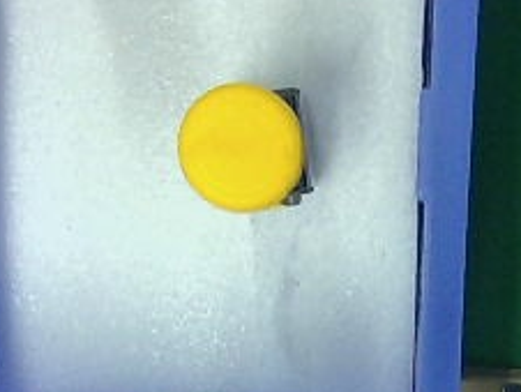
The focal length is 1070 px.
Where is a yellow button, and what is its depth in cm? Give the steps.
Position in the image: (238, 130)
Edge pixels: (240, 84), (240, 210)
Span in pixels = 210 − 84 = 126 px
True span ≈ 3.8 cm
Distance = focal length × true span ÷ span in pixels = 1070 × 3.8 ÷ 126 = 32.3 cm
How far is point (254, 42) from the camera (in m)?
0.392
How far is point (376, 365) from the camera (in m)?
0.414
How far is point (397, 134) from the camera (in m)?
0.397
